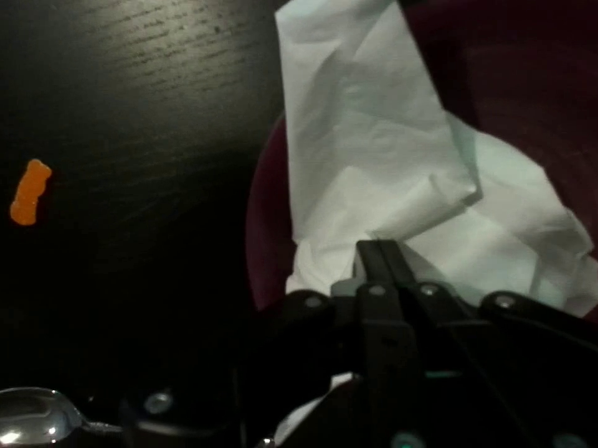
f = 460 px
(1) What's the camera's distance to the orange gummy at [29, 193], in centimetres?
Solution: 22.1
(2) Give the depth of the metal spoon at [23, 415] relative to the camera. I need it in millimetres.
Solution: 232
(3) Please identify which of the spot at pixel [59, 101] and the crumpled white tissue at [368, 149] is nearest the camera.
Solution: crumpled white tissue at [368, 149]
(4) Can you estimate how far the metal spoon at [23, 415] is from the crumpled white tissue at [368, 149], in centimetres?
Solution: 21.9
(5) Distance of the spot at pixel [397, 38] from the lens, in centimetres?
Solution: 15.8
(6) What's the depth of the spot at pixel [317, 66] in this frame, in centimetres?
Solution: 15.8
